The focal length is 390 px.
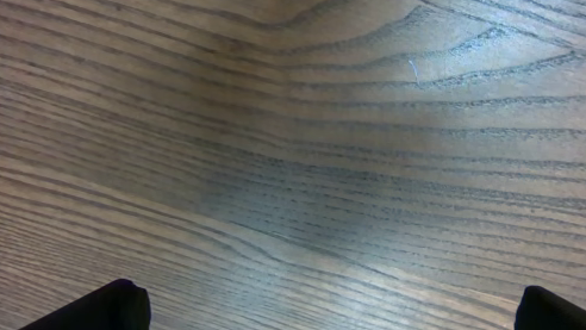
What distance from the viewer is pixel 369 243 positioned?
0.19 metres

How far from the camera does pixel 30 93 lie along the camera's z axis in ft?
0.64

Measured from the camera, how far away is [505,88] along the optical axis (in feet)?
0.51

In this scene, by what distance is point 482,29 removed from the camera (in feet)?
0.49

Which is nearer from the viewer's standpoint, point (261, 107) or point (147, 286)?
point (261, 107)

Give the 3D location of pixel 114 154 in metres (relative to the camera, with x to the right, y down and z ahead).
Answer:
(-0.087, -0.005, 0.198)

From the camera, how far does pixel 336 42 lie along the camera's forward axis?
161 mm

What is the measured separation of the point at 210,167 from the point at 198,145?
1.2 cm

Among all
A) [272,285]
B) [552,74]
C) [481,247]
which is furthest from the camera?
[272,285]

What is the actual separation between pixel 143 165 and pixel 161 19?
70 mm

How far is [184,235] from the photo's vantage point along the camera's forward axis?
207 millimetres

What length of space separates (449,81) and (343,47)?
4.7 centimetres

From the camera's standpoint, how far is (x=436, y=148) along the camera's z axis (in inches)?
6.61

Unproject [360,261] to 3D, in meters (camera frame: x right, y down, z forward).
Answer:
(0.034, 0.049, 0.193)

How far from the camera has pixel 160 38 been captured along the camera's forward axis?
0.17 m

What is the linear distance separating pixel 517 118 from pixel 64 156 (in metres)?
0.22

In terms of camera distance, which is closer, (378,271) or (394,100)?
(394,100)

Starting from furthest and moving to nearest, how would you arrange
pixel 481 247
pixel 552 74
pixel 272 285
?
pixel 272 285 → pixel 481 247 → pixel 552 74

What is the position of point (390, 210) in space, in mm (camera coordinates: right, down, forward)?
(47, 22, 182)

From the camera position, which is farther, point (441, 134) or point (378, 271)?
point (378, 271)

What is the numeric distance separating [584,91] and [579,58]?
14mm

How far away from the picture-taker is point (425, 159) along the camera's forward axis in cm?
17.0

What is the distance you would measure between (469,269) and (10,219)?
0.802ft
